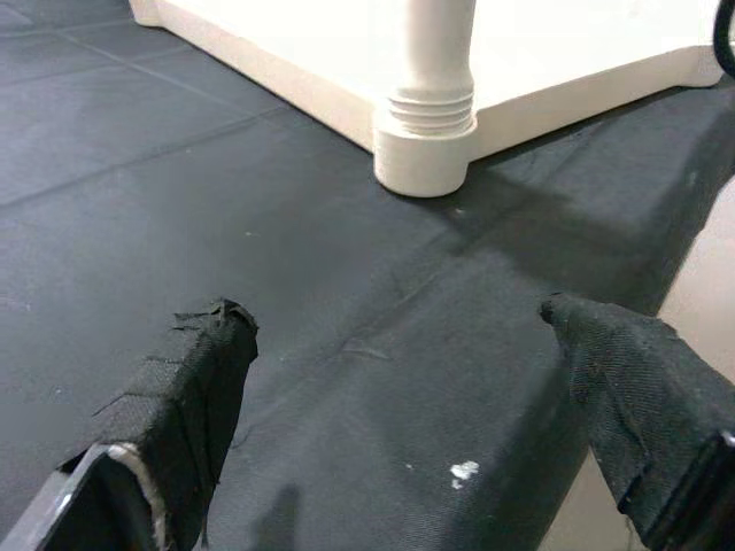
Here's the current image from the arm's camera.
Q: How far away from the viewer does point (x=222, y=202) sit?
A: ~24.6 cm
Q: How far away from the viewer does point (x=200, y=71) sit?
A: ~41.6 cm
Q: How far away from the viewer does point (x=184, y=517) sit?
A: ~7.0 cm
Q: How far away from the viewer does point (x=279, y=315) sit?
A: ~18.3 cm
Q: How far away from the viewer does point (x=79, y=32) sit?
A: ~51.2 cm
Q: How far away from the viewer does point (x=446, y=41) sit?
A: ~20.7 cm
